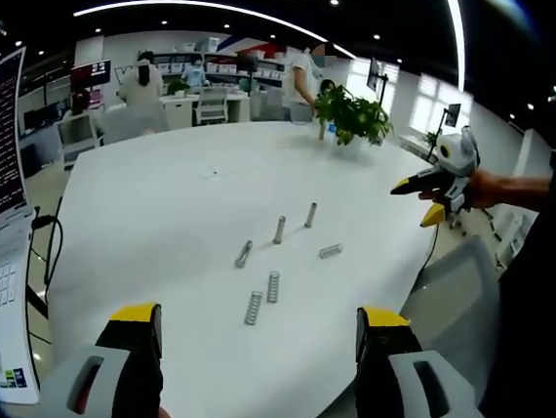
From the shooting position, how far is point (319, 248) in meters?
0.394

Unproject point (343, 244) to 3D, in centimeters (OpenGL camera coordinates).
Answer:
(13.9, -7.4, -41.5)

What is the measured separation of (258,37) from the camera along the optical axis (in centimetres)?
471.5

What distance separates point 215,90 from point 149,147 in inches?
97.41

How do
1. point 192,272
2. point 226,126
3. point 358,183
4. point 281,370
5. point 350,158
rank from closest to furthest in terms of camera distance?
point 281,370
point 192,272
point 358,183
point 350,158
point 226,126

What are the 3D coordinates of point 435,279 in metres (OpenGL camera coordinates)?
(0.343, -0.147, -0.329)

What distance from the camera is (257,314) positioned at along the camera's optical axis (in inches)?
10.24

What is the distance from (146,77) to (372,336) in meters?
2.570

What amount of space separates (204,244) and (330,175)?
0.510m

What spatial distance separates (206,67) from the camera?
14.629 feet

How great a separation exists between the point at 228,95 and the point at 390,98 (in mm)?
4577

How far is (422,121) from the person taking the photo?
13.652 ft

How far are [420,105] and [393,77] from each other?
117.7cm

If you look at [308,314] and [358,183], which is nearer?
[308,314]

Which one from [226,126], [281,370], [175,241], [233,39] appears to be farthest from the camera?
[233,39]

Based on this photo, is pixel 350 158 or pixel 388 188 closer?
pixel 388 188

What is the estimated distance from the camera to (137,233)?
335 millimetres

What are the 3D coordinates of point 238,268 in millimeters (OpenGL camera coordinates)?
(-64, -97, -324)

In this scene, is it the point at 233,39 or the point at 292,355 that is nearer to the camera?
the point at 292,355

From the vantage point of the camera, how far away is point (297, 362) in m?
0.208

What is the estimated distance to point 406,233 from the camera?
49.0cm

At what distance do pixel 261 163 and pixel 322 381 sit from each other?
0.640 metres

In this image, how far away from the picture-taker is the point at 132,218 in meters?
0.367
